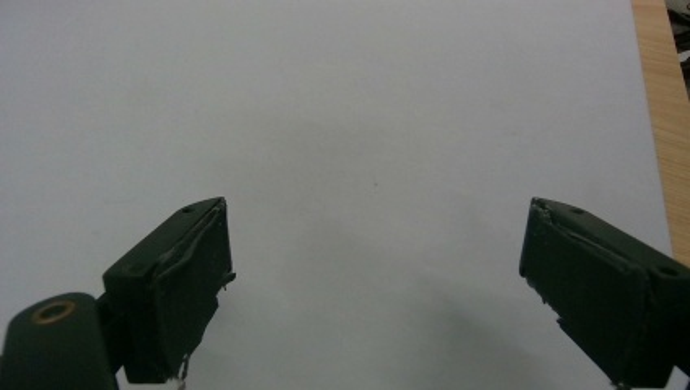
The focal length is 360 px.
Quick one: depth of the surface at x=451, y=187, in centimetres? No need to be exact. 15
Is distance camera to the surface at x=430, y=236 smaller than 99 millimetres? no
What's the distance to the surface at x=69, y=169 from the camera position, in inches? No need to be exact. 6
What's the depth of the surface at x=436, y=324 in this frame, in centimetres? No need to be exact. 13
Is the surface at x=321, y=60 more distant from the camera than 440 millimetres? no
